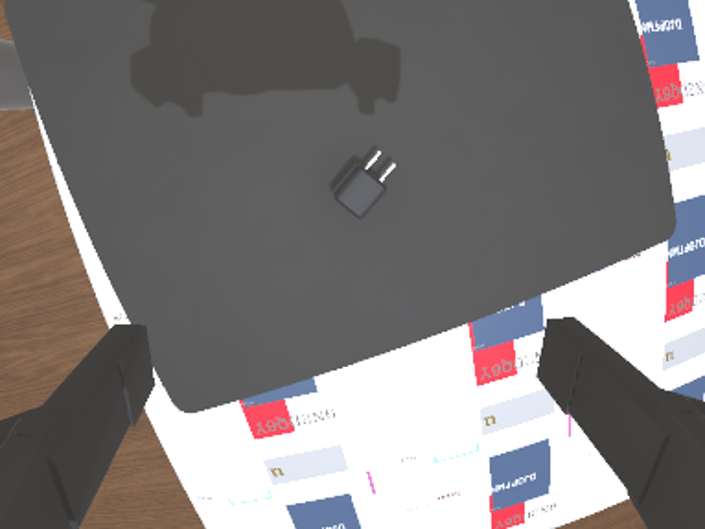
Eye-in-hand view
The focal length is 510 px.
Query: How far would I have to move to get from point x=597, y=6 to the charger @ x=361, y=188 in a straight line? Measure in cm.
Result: 23.6
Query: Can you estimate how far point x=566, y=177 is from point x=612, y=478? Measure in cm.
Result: 33.2
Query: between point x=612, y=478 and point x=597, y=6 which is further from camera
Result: point x=612, y=478
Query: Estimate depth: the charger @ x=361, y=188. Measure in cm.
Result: 32.8
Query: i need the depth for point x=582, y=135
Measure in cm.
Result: 35.4
